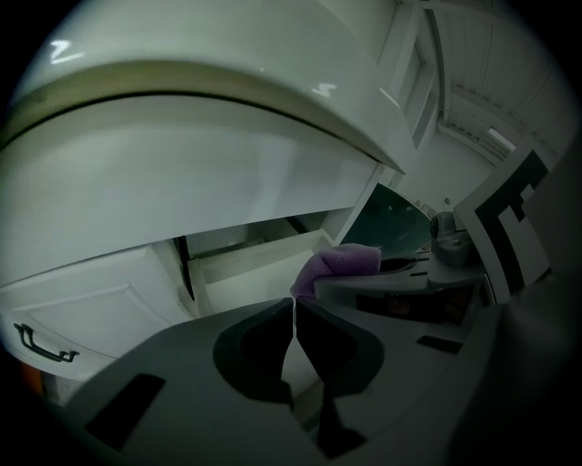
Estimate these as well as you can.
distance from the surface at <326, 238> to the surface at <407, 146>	8.3 inches
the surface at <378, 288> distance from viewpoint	2.9 inches
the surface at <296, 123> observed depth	3.2 inches
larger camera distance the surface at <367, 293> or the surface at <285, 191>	the surface at <285, 191>
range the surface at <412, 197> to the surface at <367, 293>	158.2 inches
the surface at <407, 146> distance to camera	5.4 inches
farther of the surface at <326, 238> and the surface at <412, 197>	the surface at <412, 197>
